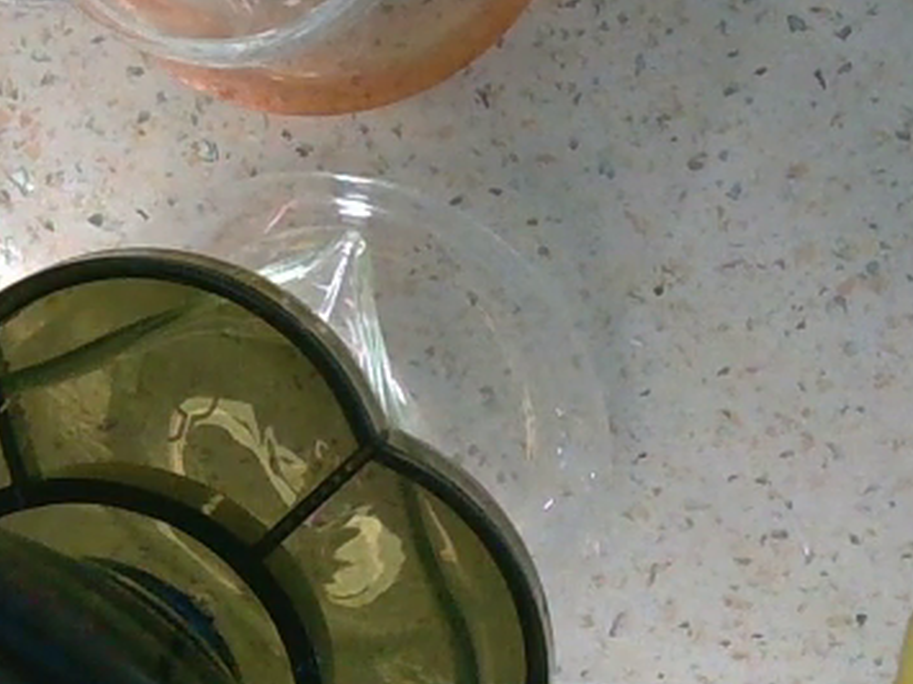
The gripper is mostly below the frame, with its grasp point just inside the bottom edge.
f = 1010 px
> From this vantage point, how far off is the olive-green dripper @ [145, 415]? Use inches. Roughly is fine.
Maybe 4 inches.
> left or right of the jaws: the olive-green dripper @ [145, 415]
Left for the olive-green dripper @ [145, 415].
